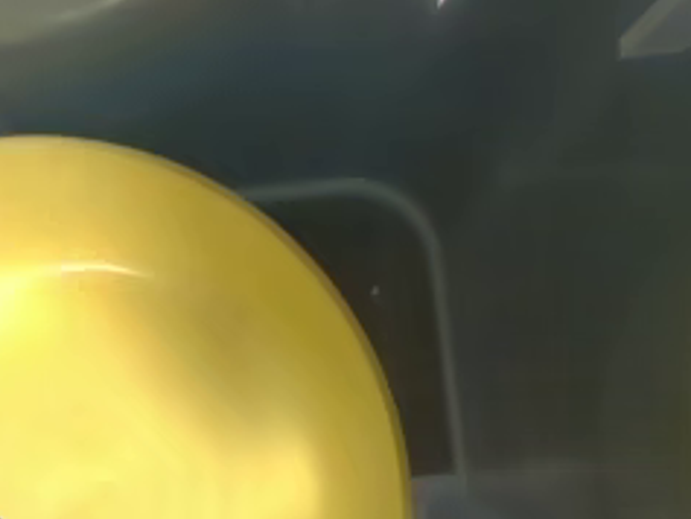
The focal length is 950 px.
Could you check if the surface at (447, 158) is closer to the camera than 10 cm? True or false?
false

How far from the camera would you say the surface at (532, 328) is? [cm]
21.9 cm

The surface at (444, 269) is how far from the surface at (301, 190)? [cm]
3.8 cm

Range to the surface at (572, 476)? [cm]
21.3 cm

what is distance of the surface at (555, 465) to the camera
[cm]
21.4 cm

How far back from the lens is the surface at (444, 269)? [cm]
22.0 cm

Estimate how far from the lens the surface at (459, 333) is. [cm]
21.8 cm

